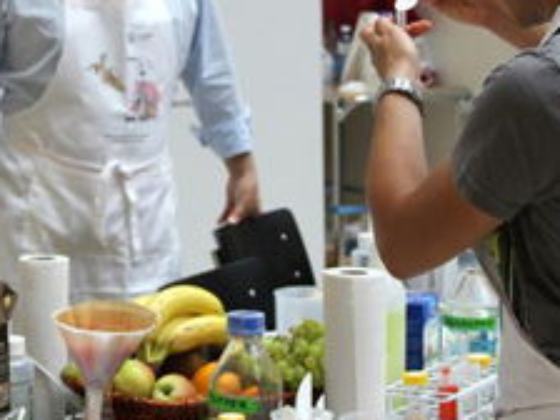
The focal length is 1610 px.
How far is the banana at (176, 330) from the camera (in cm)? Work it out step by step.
Opposite edges: (142, 342), (225, 342)
Physical size ≈ 13.2 cm
Size in pixels = 225 - 142 = 83 px
Distance = focal length * physical size / size in pixels = 1610 * 13.2 / 83 = 256.0 cm
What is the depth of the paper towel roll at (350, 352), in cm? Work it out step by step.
Opposite edges: (352, 267), (355, 412)
Physical size ≈ 21.5 cm
Size in pixels = sqrt((355 - 352)^2 + (412 - 267)^2) = 145 px
Distance = focal length * physical size / size in pixels = 1610 * 21.5 / 145 = 238.7 cm
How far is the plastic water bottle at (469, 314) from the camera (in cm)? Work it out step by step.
Opposite edges: (469, 253), (469, 357)
Physical size ≈ 17.1 cm
Size in pixels = 357 - 253 = 104 px
Distance = focal length * physical size / size in pixels = 1610 * 17.1 / 104 = 264.7 cm
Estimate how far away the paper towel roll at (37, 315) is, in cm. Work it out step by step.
Opposite edges: (58, 255), (53, 377)
Physical size ≈ 19.7 cm
Size in pixels = sqrt((58 - 53)^2 + (377 - 255)^2) = 122 px
Distance = focal length * physical size / size in pixels = 1610 * 19.7 / 122 = 260.0 cm
